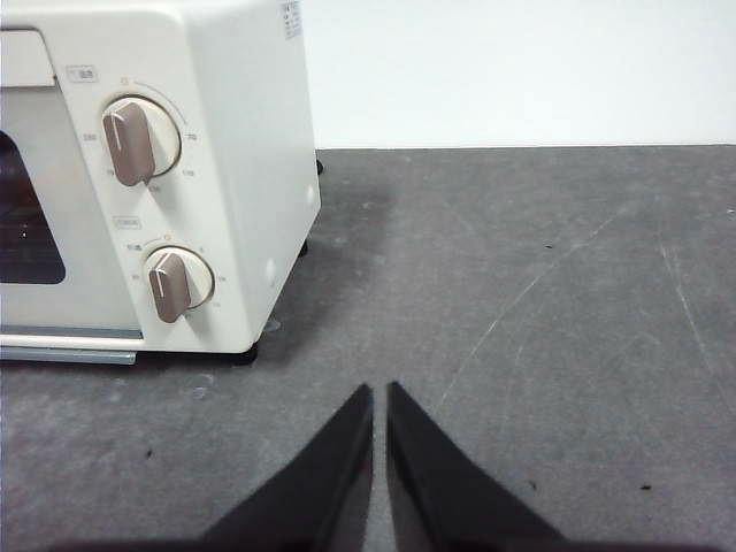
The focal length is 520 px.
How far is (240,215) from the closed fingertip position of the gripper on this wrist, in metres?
0.174

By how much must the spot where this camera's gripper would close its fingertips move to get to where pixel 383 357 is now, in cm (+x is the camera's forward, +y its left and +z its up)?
(21.0, -0.3, -2.4)

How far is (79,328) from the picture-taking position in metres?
0.306

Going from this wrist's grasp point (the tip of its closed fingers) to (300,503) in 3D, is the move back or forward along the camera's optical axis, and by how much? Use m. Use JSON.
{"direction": "back", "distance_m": 0.050}

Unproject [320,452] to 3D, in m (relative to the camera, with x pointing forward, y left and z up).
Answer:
(0.087, 0.010, -0.030)

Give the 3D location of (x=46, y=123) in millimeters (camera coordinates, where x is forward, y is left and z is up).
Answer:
(240, 153, 70)

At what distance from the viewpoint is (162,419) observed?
0.293m

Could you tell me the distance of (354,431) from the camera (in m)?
0.094

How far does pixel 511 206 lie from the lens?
530 millimetres

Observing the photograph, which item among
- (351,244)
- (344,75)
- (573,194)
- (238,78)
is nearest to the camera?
(238,78)

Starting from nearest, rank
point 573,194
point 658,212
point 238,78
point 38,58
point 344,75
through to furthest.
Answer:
point 38,58, point 238,78, point 658,212, point 573,194, point 344,75

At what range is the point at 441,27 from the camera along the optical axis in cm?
62.3

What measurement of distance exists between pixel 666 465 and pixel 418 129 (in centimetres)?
52.9

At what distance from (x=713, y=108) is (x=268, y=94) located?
1.966 ft

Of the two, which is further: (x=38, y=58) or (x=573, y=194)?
(x=573, y=194)

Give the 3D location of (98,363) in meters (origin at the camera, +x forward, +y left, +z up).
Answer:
(0.335, 0.179, -0.058)

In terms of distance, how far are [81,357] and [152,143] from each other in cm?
15.0

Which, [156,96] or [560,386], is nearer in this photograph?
[156,96]

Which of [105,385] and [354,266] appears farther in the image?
[354,266]

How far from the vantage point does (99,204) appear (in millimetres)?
257

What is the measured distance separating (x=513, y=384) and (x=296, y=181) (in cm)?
20.4

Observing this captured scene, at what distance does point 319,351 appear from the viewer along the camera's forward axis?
34.0cm

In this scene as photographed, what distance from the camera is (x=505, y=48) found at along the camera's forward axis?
63.0 centimetres

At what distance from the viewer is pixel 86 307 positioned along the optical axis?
29.7 centimetres

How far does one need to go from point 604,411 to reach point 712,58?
0.543 meters

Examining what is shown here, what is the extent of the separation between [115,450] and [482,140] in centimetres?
57.1

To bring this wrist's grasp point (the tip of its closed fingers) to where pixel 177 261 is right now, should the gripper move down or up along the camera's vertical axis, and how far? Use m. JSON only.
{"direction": "up", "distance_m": 0.036}
